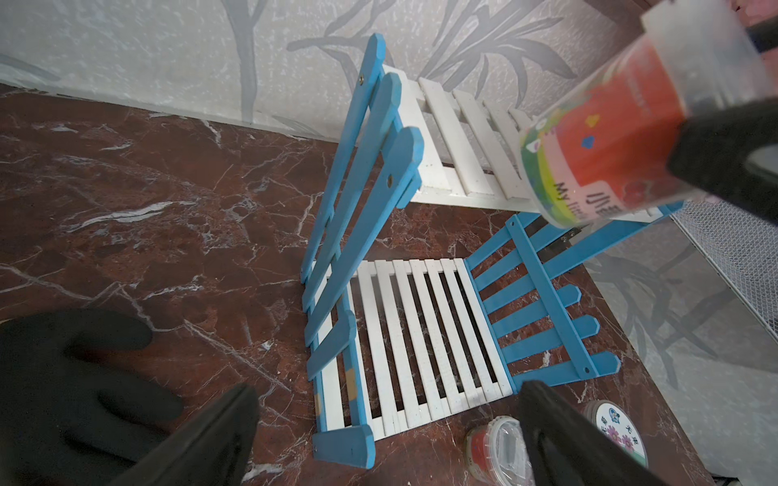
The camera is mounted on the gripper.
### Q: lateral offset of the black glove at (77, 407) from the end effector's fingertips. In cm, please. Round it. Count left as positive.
+25

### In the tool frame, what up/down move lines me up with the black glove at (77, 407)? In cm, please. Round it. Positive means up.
-12

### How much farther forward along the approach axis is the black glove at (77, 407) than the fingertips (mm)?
79

